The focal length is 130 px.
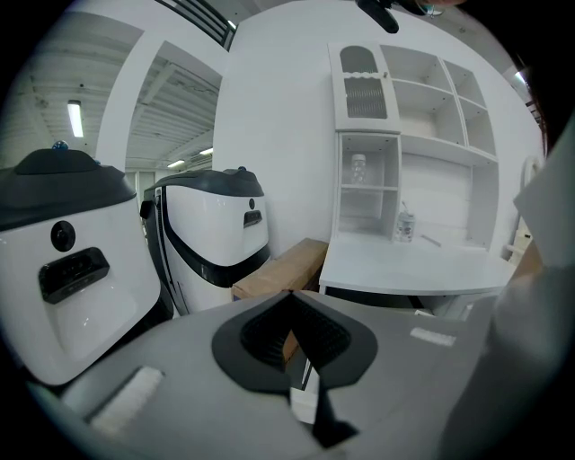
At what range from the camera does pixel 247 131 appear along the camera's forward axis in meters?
0.913

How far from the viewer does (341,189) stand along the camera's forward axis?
23.38 inches

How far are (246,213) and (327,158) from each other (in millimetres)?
575

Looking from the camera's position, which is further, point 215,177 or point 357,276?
point 215,177

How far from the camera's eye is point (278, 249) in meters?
1.030

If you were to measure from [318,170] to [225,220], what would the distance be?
613 mm

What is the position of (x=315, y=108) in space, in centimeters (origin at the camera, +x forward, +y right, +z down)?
(69.3, 16.9, -77.2)

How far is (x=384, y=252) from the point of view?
1.459 ft

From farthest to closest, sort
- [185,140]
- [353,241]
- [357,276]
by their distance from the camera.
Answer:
[185,140], [353,241], [357,276]

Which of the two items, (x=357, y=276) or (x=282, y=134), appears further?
(x=282, y=134)

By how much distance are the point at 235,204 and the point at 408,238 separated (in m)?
0.811

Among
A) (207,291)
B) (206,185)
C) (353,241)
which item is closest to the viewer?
(206,185)

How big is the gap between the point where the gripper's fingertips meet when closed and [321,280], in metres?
0.220

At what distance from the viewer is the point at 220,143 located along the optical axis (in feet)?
3.410

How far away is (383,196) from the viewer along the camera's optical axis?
2.211ft

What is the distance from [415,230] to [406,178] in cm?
31.4

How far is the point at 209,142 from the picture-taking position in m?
2.722

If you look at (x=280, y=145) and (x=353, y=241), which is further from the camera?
(x=280, y=145)

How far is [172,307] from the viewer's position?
1.122 feet

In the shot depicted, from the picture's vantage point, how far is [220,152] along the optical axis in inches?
41.58

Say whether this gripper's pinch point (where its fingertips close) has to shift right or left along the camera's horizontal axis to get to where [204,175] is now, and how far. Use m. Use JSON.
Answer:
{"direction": "left", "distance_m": 0.332}

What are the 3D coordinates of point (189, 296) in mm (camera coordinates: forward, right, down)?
(491, -453, 311)

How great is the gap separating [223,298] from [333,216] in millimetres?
617

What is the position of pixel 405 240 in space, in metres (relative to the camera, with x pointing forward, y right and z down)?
(0.542, 0.568, 0.059)

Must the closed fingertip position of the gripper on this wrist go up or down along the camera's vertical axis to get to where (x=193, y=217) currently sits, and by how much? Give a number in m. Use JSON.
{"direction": "up", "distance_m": 0.092}

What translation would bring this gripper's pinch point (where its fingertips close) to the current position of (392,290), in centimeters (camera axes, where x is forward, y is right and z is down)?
(13.8, 22.5, 8.9)

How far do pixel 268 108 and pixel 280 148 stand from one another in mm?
366
